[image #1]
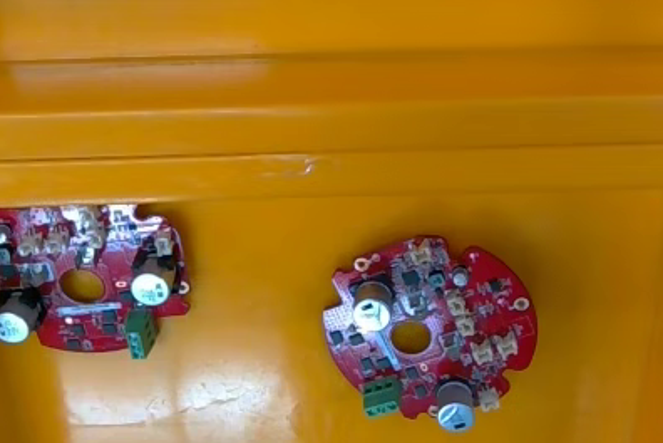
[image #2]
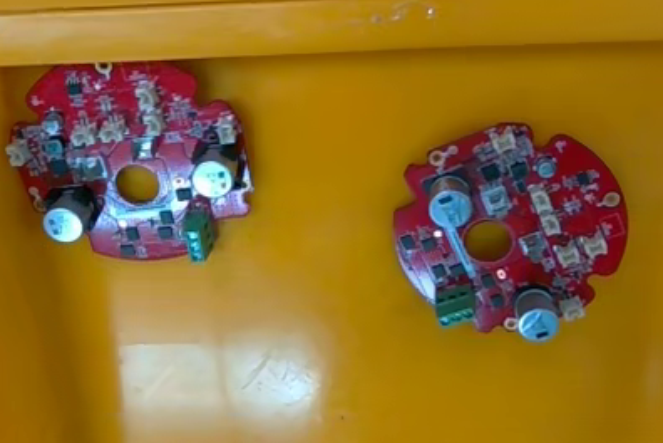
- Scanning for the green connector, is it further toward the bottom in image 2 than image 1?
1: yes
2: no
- 2
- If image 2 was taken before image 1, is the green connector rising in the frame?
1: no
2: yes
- 1
